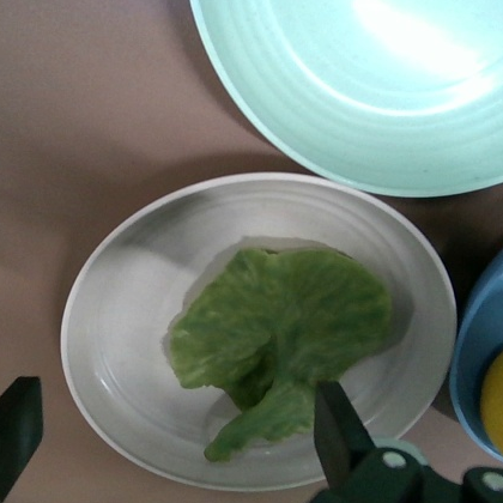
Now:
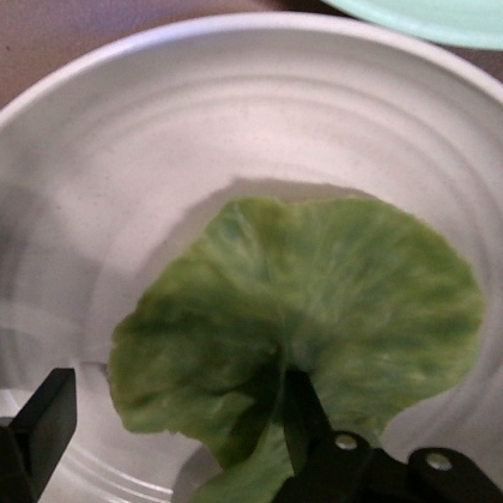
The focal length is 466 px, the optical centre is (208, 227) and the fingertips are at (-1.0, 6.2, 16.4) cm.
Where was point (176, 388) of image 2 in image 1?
[210, 360]
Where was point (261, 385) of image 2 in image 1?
[262, 357]
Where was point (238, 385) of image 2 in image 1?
[247, 357]
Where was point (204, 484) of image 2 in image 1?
[229, 422]
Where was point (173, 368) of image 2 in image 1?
[208, 349]
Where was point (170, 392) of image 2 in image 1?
[207, 363]
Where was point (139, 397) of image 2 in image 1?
[188, 366]
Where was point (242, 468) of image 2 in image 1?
[253, 410]
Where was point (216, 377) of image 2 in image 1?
[234, 353]
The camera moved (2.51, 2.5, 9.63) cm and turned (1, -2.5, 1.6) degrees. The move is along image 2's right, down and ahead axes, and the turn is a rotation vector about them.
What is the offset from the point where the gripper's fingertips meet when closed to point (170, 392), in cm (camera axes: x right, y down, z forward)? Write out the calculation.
Same point in image 1: (207, 363)
Lens distortion: small
Without the rotation = (207, 363) rotated by (-1, 2.5, -1.6) degrees = (231, 372)
Parallax in x = 231 − 170 = 61 px
Pixels from centre = 231 − 208 = 23 px
Depth = (focal length × move right − pixels from centre × move ahead) ÷ parallax = (466 × 2.51 − 23 × 9.63) ÷ 61 = (1169.66 − 221.49) ÷ 61 = 948.17 ÷ 61 = 15.5 cm
Right of the camera = (x − centre x) × depth ÷ focal length = (170 − 208) × 15.5 ÷ 466 = -1.3 cm
Down from the camera = (y − centre y) × depth ÷ focal length = (392 − 227) × 15.5 ÷ 466 = 5.5 cm
Offset = (right, down, depth) − fingertips = (-1.3, 5.5, 15.5) − (-1.0, 6.2, 16.4) = (-0.3, -0.7, -0.9) cm
Between the fingers? yes
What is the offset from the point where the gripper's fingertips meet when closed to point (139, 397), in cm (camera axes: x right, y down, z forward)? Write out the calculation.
Same point in image 1: (188, 366)
Lens distortion: small
Without the rotation = (188, 366) rotated by (-1, 2.5, -1.6) degrees = (212, 375)
Parallax in x = 212 − 139 = 73 px
Pixels from centre = 212 − 208 = 4 px
Depth = (focal length × move right − pixels from centre × move ahead) ÷ parallax = (466 × 2.51 − 4 × 9.63) ÷ 73 = (1169.66 − 38.52) ÷ 73 = 1131.14 ÷ 73 = 15.5 cm
Right of the camera = (x − centre x) × depth ÷ focal length = (139 − 208) × 15.5 ÷ 466 = -2.3 cm
Down from the camera = (y − centre y) × depth ÷ focal length = (397 − 227) × 15.5 ÷ 466 = 5.7 cm
Offset = (right, down, depth) − fingertips = (-2.3, 5.7, 15.5) − (-1.0, 6.2, 16.4) = (-1.3, -0.5, -0.9) cm
Between the fingers? yes
